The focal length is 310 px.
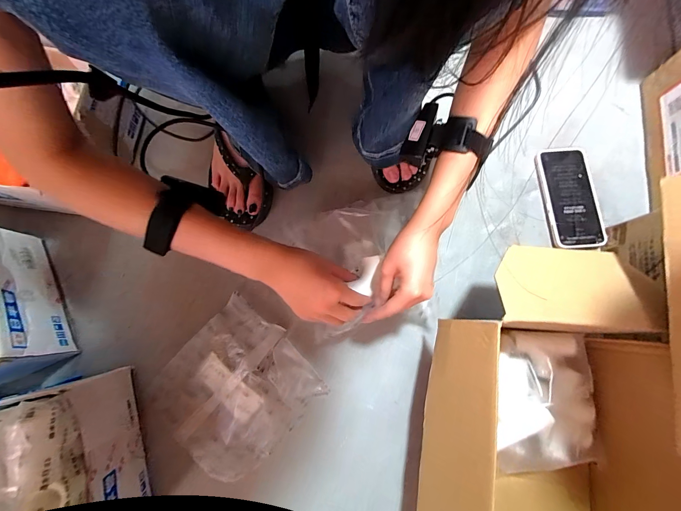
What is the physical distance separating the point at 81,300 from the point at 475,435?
1.870 feet

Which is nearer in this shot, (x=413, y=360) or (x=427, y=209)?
(x=427, y=209)

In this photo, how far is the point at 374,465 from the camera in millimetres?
422

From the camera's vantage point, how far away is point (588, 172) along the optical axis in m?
0.489

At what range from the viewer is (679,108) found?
0.453 metres

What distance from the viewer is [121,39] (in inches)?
5.28

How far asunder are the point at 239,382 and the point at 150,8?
1.330 feet

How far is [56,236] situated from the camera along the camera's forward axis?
0.496 m

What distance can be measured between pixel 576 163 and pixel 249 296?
1.826 ft

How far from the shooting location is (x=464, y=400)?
12.80 inches

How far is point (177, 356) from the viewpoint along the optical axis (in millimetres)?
437

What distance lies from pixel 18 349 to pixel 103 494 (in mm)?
199

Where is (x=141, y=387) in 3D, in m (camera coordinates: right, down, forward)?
(-0.285, 0.190, 0.441)

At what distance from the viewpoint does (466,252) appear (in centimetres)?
48.3

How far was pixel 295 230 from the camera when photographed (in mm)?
440

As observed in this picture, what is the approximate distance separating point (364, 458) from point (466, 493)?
0.519 feet

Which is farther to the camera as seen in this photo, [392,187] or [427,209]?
[392,187]

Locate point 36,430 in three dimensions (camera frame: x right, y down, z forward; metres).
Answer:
(-0.274, 0.157, 0.277)

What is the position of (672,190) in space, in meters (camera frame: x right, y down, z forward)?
(0.333, -0.065, 0.308)

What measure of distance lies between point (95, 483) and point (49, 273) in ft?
1.037

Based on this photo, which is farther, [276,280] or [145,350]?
[145,350]
